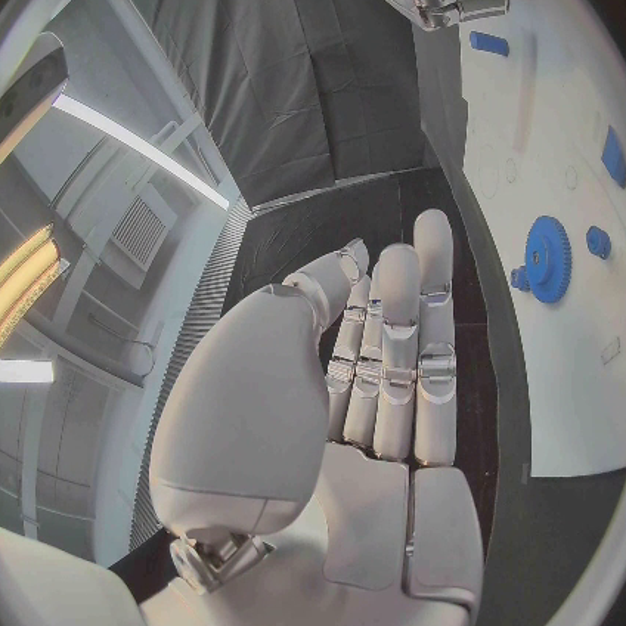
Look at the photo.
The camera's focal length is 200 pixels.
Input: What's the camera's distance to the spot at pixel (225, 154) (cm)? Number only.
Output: 110.4
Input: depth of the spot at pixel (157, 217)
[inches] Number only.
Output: 61.1
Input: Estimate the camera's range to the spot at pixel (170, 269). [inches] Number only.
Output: 68.6
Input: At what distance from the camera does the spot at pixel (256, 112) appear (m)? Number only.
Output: 0.925
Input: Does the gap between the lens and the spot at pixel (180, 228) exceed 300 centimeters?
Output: Nope.
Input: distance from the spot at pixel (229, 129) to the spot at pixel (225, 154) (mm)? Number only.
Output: 152
